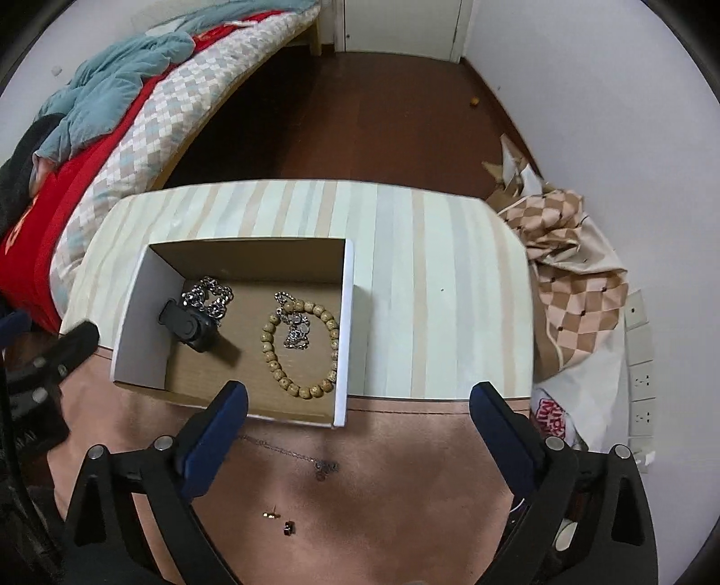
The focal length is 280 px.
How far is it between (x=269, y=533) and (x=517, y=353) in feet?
0.891

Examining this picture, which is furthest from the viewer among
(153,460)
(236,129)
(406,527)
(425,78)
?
(425,78)

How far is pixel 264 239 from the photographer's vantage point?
181 millimetres

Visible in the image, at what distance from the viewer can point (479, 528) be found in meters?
0.167

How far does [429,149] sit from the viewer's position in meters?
0.938

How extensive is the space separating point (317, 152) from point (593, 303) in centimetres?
99.3

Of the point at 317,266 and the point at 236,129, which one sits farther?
the point at 236,129

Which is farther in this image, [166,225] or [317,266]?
[166,225]

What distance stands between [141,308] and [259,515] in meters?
0.199

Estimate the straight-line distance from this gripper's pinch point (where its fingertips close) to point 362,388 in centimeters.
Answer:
8.9

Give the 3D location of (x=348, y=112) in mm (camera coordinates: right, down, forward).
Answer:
(-44, -867, 1024)

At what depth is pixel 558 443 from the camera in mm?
62

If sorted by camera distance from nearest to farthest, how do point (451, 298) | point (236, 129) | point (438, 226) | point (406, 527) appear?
point (406, 527) → point (451, 298) → point (438, 226) → point (236, 129)

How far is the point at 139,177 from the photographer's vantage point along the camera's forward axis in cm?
33.7

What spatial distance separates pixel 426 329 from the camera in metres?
0.231

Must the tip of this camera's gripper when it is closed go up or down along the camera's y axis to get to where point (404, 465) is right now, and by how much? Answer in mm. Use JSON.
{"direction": "down", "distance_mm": 91}

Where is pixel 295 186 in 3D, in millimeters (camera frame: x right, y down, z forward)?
(-70, -134, 285)

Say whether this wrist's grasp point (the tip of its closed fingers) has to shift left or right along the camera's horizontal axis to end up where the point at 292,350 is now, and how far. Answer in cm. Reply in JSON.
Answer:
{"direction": "left", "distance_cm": 5.5}

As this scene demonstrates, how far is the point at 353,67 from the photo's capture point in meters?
1.254

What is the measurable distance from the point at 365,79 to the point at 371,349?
1620 millimetres

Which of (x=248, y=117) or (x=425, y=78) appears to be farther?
(x=425, y=78)

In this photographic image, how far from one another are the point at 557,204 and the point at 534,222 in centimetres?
9.8

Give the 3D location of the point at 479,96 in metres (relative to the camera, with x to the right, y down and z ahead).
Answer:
(0.714, -1.238, 1.172)

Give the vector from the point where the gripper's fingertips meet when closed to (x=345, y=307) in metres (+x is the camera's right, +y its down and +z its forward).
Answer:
(-0.009, -0.036, 0.033)

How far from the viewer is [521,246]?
0.249m

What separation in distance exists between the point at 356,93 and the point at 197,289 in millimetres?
1373

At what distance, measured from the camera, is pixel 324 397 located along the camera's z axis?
0.685 ft
